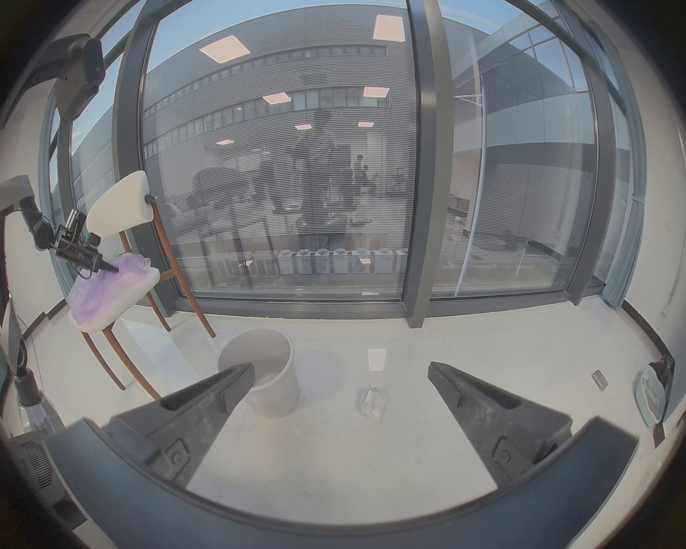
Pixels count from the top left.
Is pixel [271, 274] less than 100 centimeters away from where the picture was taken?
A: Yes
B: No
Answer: A: Yes
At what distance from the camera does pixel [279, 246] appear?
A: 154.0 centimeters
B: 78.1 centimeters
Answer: B: 78.1 centimeters
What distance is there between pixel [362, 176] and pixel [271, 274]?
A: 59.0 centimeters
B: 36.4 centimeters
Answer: A: 59.0 centimeters
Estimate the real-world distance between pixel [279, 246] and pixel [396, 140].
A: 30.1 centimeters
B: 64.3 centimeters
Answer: B: 64.3 centimeters
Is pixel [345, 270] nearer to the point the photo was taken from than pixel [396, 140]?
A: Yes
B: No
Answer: B: No
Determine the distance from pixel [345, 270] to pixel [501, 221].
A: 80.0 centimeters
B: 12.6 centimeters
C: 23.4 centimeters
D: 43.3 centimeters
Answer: A: 80.0 centimeters
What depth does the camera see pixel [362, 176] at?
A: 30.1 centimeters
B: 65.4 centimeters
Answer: B: 65.4 centimeters
